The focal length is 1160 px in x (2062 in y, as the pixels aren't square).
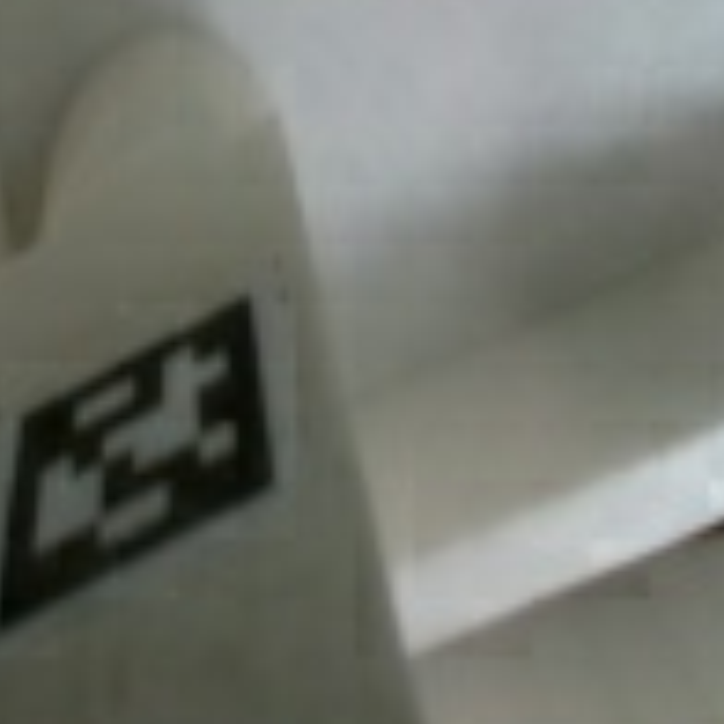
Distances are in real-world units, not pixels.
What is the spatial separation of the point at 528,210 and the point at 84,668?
9.6 centimetres

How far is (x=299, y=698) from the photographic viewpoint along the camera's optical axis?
2.51 inches

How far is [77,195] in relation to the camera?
12.5cm

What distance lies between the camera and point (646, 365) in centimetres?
14.9

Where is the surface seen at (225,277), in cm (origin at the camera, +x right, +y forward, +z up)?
(-1.2, 9.9, 0.4)

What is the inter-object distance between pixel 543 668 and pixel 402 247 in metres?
0.036

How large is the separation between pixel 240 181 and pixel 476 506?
0.142 ft

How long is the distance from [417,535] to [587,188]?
3.7 cm

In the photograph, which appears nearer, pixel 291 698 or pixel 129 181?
pixel 291 698

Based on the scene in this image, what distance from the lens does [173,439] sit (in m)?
0.084

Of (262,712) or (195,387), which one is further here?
(195,387)

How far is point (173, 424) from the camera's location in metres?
0.086

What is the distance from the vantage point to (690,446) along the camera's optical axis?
13.9 cm

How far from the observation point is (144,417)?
88 mm

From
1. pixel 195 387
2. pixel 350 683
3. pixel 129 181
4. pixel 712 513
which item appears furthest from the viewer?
pixel 712 513

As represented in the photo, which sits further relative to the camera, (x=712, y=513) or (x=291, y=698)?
(x=712, y=513)

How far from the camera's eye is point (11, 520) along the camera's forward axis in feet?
0.276

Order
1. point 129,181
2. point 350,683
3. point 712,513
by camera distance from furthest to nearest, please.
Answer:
point 712,513, point 129,181, point 350,683

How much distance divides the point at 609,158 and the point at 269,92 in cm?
4.5

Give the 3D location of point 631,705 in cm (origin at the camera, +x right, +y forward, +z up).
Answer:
(3.3, 15.6, -2.4)

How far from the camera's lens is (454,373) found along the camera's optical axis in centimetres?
15.8

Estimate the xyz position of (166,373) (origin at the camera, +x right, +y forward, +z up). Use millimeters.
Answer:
(-15, 91, -1)

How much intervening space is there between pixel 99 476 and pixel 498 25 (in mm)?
80
